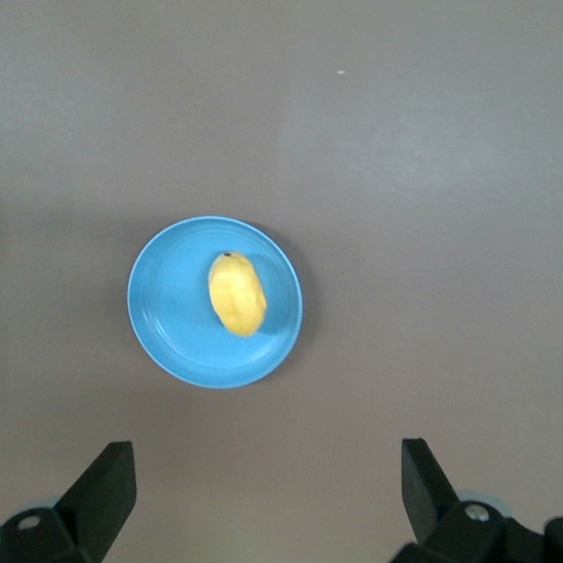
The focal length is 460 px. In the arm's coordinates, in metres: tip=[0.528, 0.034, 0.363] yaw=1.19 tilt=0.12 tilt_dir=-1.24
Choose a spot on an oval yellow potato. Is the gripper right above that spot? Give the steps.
Oval yellow potato: at (237, 293)
Spot straight below the gripper: (313, 275)
Offset right in the picture ≈ -0.073 m
Offset up in the picture ≈ -0.007 m
Picture right, in the arm's axes = (cos(yaw), sin(yaw)) = (cos(1.19), sin(1.19)) = (0.372, 0.928)
Picture up, in the arm's axes = (-sin(yaw), cos(yaw)) = (-0.928, 0.372)
Move = offset right * picture right + offset up * picture up = -0.073 * (0.372, 0.928) + (-0.007) * (-0.928, 0.372) = (-0.021, -0.070) m
Goal = tip + move = (0.528, 0.034) + (-0.021, -0.070) = (0.507, -0.036) m
Distance to move = sqrt((-0.021)^2 + (-0.070)^2) = 0.073 m
Lined up (within 0.02 m)? 0.073 >= 0.02, so no
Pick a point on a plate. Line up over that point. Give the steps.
Plate: at (180, 329)
Spot straight below the gripper: (313, 275)
Offset right in the picture ≈ -0.156 m
Offset up in the picture ≈ -0.062 m
Picture right, in the arm's axes = (cos(yaw), sin(yaw)) = (cos(1.19), sin(1.19)) = (0.372, 0.928)
Picture up, in the arm's axes = (-sin(yaw), cos(yaw)) = (-0.928, 0.372)
Move = offset right * picture right + offset up * picture up = -0.156 * (0.372, 0.928) + (-0.062) * (-0.928, 0.372) = (0.000, -0.168) m
Goal = tip + move = (0.528, 0.034) + (0.000, -0.168) = (0.528, -0.134) m
Distance to move = sqrt(0.000^2 + (-0.168)^2) = 0.168 m
Lined up to begin with (within 0.02 m)? 0.168 >= 0.02, so no
